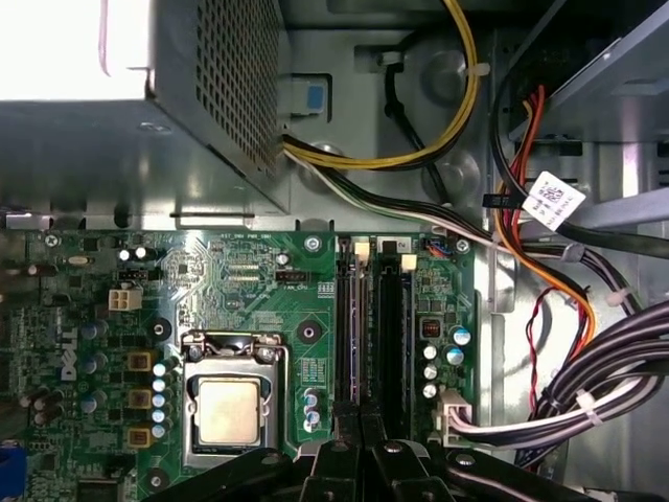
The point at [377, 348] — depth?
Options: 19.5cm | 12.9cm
19.5cm
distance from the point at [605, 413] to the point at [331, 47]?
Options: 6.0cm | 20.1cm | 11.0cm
20.1cm
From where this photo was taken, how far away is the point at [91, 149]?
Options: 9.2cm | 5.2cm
9.2cm
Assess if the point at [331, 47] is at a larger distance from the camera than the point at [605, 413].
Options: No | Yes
Yes
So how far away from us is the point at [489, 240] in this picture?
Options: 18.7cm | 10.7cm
18.7cm
